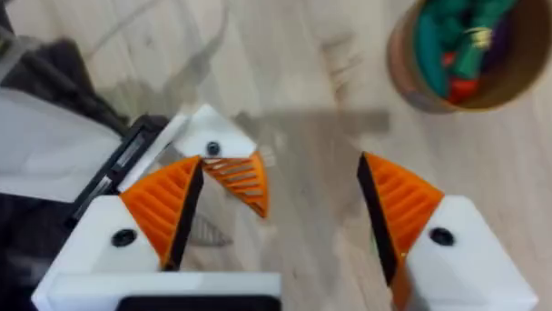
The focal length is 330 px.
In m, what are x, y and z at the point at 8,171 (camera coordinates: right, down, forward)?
(-0.150, 0.009, 0.186)

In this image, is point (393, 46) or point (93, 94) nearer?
point (393, 46)

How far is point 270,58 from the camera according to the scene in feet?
1.354

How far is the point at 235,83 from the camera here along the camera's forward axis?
0.419 metres

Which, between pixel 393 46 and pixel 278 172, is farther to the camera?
pixel 278 172

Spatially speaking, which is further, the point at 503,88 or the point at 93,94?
the point at 93,94

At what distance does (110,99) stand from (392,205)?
15.95 inches

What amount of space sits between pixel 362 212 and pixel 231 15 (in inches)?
11.81

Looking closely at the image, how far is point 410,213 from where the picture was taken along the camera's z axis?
0.123 meters

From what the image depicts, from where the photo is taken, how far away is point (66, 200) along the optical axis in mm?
230

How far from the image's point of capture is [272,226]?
441mm

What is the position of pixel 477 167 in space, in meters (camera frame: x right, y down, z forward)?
(0.255, 0.016, 0.423)

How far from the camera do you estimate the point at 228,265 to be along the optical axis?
1.475ft

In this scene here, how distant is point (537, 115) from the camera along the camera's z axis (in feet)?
1.354

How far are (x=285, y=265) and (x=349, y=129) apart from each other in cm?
19.9

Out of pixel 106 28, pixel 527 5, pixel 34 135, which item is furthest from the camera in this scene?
pixel 106 28

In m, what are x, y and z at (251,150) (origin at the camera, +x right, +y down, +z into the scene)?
(-0.018, -0.004, 0.250)

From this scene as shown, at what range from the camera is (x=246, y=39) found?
0.410m

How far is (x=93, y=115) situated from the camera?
259 mm

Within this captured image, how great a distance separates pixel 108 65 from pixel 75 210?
0.818 feet

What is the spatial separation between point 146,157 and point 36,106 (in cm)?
7.2

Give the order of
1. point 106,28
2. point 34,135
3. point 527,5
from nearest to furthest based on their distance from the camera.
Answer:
point 34,135, point 527,5, point 106,28

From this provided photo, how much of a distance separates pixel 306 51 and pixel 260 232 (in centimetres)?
24.0
